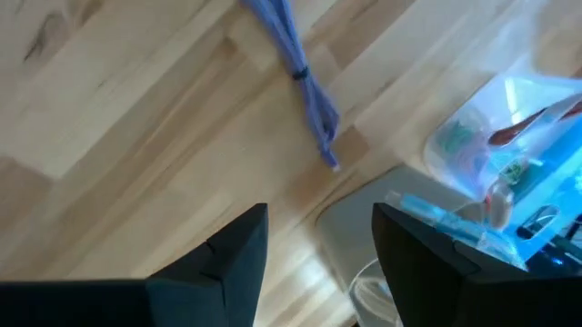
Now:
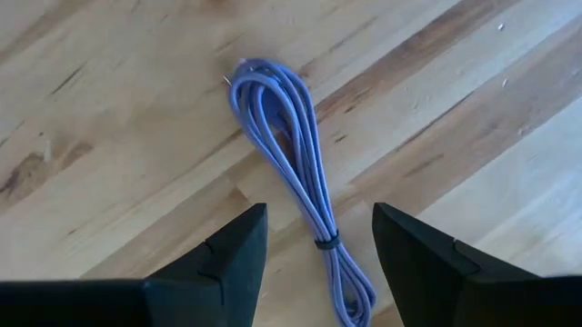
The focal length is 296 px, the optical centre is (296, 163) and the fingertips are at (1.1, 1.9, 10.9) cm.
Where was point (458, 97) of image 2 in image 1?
out of view
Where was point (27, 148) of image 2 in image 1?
[47, 8]
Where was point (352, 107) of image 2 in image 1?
out of view
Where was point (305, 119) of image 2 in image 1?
out of view
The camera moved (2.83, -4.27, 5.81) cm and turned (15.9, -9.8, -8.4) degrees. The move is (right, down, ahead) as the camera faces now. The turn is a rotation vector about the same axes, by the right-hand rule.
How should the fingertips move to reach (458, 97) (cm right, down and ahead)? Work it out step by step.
Same point in image 1: out of view, so can't triangulate
Depth by eye ≈ 16.1 cm
Right of the camera = (x − centre x) × depth ÷ focal length = (458 − 296) × 16.1 ÷ 296 = 8.8 cm
Down from the camera = (y − centre y) × depth ÷ focal length = (97 − 163) × 16.1 ÷ 296 = -3.6 cm
Offset = (right, down, depth) − fingertips = (8.8, -3.6, 16.1) − (1.1, 1.9, 10.9) = (7.7, -5.5, 5.2) cm
Between the fingers? no
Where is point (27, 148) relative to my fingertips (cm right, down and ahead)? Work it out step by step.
Same point in image 1: (47, 8)
Lens distortion: small
Without the rotation = (47, 8) rotated by (-15.9, 9.8, 8.4) degrees = (156, 88)
Shift in x = 156 − 27 = 129 px
Pixels from centre = 156 − 296 = -140 px
Depth = (focal length × move right − pixels from centre × move ahead) ÷ shift = (296 × 2.83 − (-140) × 5.81) ÷ 129 = (837.68 − (-813.4)) ÷ 129 = 1651.08 ÷ 129 = 12.8 cm
Right of the camera ≈ -11.8 cm
Down from the camera ≈ -0.7 cm
Offset = (right, down, depth) − fingertips = (-11.8, -0.7, 12.8) − (1.1, 1.9, 10.9) = (-12.9, -2.6, 1.9) cm
Between the fingers? no
